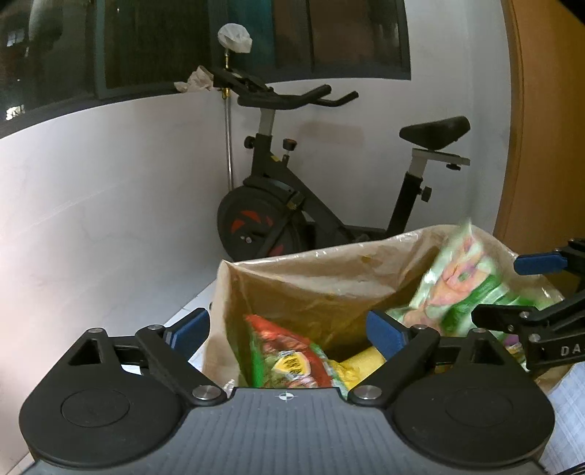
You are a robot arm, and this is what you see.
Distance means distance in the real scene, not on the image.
Pixel x=398, y=53 to pixel x=321, y=328, how far? 109.8 cm
Pixel x=385, y=321 to pixel x=207, y=76, how far? 139.0 cm
Pixel x=264, y=18 to pixel x=386, y=126, how far? 93.2 cm
what's the gap in depth from pixel x=321, y=328 to pixel x=264, y=18 81.8 cm
checking depth order, pixel x=398, y=53 or pixel x=211, y=192 nearer the camera? pixel x=398, y=53
depth from camera for pixel x=386, y=126 98.4 cm
From the camera's point of view, which is nearer: pixel x=207, y=76 or pixel x=385, y=321? pixel x=385, y=321
